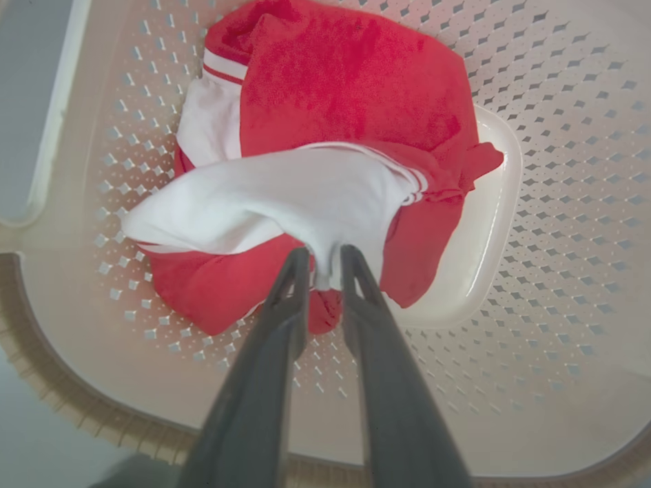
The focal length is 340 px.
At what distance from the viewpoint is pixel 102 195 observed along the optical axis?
15.6cm

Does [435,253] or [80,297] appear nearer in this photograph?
[80,297]

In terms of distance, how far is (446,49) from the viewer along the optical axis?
20.4cm

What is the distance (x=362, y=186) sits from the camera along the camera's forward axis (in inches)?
5.70

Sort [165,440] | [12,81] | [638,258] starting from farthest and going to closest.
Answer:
[12,81] > [638,258] > [165,440]

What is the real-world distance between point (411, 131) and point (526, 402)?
17.9 centimetres

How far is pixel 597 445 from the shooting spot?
159 millimetres

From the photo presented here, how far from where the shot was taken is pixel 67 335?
0.396 feet

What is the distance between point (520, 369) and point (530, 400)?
2.7cm

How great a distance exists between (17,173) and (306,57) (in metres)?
0.277

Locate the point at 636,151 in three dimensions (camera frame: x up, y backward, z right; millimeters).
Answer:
(55, -191, 187)

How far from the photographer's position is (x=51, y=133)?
0.410 ft

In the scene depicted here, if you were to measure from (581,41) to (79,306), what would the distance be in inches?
10.70

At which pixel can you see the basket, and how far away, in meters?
(583, 204), 0.228 meters

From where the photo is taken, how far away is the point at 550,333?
228 millimetres

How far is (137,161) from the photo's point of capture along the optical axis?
0.175 m

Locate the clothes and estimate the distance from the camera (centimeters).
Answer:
[342, 100], 20.2 centimeters

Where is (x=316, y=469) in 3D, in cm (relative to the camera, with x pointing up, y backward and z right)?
(-8.7, -13.0, -0.4)

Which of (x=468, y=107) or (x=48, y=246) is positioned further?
(x=468, y=107)
